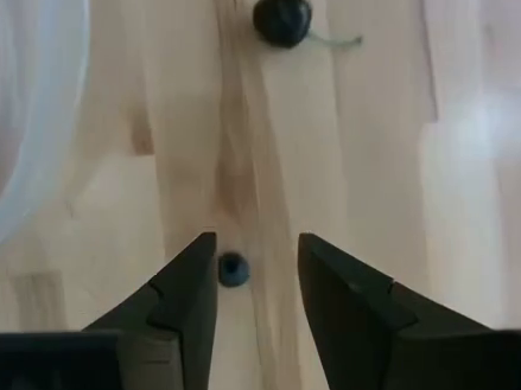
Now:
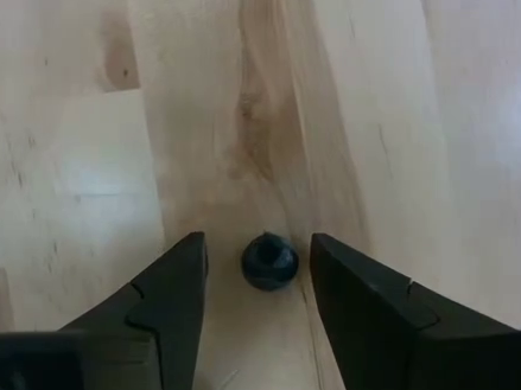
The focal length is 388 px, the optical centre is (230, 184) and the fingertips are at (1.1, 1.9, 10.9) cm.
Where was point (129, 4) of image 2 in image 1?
[148, 100]
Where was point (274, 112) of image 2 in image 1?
[239, 173]
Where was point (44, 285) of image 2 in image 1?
[87, 285]
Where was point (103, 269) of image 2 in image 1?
[125, 273]
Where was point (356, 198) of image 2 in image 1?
[287, 230]
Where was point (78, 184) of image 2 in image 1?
[110, 216]
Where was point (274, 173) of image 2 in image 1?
[237, 212]
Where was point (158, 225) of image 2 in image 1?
[161, 243]
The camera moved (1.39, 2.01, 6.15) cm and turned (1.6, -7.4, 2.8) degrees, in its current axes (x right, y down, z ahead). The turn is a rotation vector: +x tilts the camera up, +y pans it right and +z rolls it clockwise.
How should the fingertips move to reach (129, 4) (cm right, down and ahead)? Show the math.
In image 1: (148, 100)
Lens distortion: small
Without the rotation = (148, 100) rotated by (-1.6, 7.4, -2.8) degrees = (196, 116)
Disparity in y = 116 - 4 = 112 px
Pixels from centre = 116 - 184 = -68 px
Depth = (focal length * move down - pixels from centre * move ahead) / disparity = (388 * 2.01 - (-68) * 6.15) / 112 = (779.88 - (-418.2)) / 112 = 1198.08 / 112 = 10.7 cm
Right of the camera = (x - centre x) * depth / focal length = (129 - 230) * 10.7 / 388 = -2.8 cm
Down from the camera = (y - centre y) * depth / focal length = (4 - 184) * 10.7 / 388 = -5.0 cm
Offset = (right, down, depth) - fingertips = (-2.8, -5.0, 10.7) - (1.1, 1.9, 10.9) = (-3.9, -6.9, -0.2) cm
Between the fingers? no
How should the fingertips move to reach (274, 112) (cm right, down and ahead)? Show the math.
In image 1: (239, 173)
Lens distortion: small
Without the rotation = (239, 173) rotated by (-1.6, 7.4, -2.8) degrees = (289, 182)
Disparity in y = 182 - 112 = 70 px
Pixels from centre = 182 - 184 = -2 px
Depth = (focal length * move down - pixels from centre * move ahead) / disparity = (388 * 2.01 - (-2) * 6.15) / 70 = (779.88 - (-12.3)) / 70 = 792.18 / 70 = 11.3 cm
Right of the camera = (x - centre x) * depth / focal length = (274 - 230) * 11.3 / 388 = 1.3 cm
Down from the camera = (y - centre y) * depth / focal length = (112 - 184) * 11.3 / 388 = -2.1 cm
Offset = (right, down, depth) - fingertips = (1.3, -2.1, 11.3) - (1.1, 1.9, 10.9) = (0.2, -4.0, 0.4) cm
Between the fingers? no
